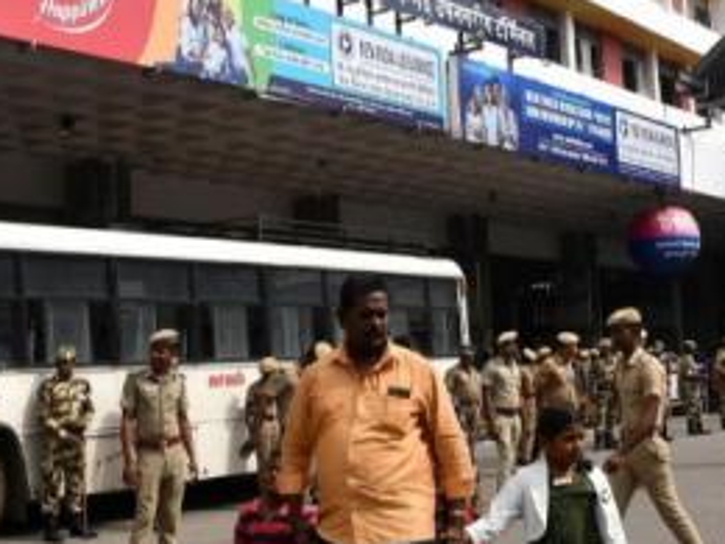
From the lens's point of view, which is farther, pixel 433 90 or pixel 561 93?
pixel 561 93

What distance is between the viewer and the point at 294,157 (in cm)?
2467

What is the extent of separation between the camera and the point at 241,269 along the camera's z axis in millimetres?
16245

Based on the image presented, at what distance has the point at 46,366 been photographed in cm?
1379

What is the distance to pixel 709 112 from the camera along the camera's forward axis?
1420 inches

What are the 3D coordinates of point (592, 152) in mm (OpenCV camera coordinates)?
(4180, -2177, 27271)

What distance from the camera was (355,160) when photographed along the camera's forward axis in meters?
25.3

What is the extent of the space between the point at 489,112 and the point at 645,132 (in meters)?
6.81

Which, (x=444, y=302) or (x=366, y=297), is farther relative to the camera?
(x=444, y=302)

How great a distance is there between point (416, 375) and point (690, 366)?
21.5 metres

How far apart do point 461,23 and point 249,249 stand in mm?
8428

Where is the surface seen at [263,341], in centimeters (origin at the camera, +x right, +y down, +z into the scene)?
(-106, 75, 1638)

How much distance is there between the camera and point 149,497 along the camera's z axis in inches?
388

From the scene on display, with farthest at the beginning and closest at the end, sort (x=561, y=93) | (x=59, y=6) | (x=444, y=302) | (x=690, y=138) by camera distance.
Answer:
(x=690, y=138) > (x=561, y=93) > (x=444, y=302) > (x=59, y=6)

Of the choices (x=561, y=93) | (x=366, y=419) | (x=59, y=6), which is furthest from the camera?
(x=561, y=93)

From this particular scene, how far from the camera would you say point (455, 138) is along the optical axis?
23091mm

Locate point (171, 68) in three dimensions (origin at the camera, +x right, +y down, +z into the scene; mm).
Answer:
(-2210, -2360, 17535)

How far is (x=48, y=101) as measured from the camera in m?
19.5

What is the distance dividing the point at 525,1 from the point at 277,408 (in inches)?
906

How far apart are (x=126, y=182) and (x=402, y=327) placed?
23.0 ft

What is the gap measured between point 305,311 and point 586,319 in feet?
68.5

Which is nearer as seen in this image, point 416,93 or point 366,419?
point 366,419

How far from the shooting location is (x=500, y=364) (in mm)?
16048
